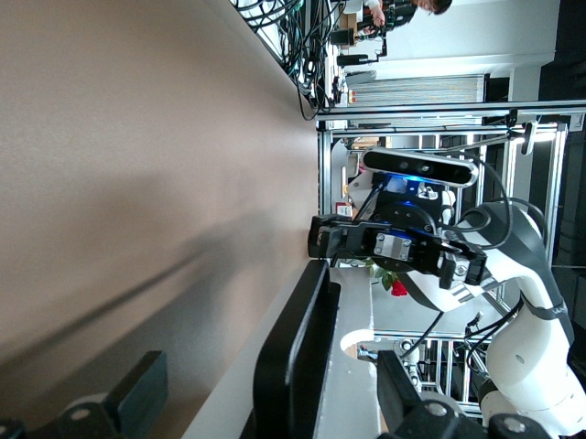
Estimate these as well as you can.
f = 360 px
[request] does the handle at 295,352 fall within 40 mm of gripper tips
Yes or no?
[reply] yes
